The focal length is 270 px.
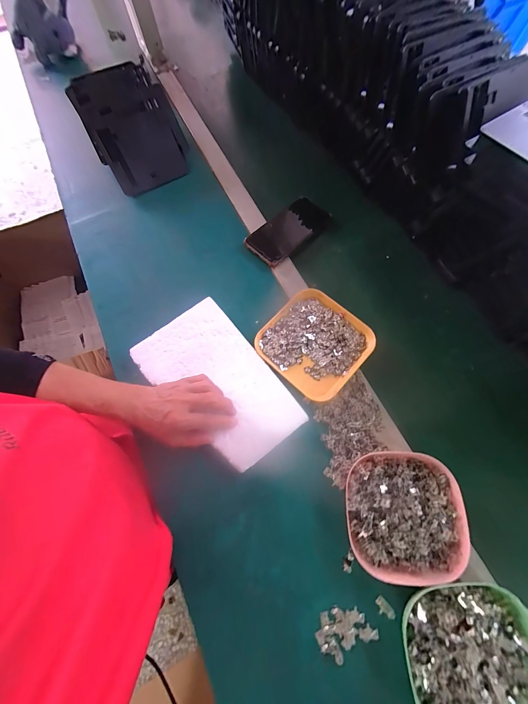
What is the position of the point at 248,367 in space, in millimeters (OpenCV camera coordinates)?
(-22, 22, 401)

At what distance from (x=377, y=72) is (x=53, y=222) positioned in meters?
0.78

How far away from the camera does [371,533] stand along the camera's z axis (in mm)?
317

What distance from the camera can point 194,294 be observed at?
48.5 cm

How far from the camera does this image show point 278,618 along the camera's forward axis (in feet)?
1.04

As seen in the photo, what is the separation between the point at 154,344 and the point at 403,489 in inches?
15.26

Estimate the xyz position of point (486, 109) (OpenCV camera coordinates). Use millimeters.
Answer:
(275, -300, 338)

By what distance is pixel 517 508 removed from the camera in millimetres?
475

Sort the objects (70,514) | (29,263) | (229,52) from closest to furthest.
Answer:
1. (70,514)
2. (229,52)
3. (29,263)

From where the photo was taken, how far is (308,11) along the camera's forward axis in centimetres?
45.9

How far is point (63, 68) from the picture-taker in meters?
0.69

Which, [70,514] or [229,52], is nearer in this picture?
[70,514]

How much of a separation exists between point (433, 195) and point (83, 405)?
22.79 inches

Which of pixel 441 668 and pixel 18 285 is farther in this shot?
pixel 18 285

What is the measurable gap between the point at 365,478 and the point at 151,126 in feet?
2.24

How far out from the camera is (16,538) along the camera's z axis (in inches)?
7.11

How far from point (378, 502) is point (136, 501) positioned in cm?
28.4

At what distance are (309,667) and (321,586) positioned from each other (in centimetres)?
7.7

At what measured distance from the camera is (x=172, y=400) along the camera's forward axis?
348 millimetres

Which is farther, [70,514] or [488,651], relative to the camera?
[488,651]

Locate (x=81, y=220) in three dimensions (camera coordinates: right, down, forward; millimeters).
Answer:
(-338, -245, 508)

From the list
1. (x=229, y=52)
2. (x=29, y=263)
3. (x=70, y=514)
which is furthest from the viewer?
(x=29, y=263)

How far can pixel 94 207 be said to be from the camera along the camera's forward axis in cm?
52.4
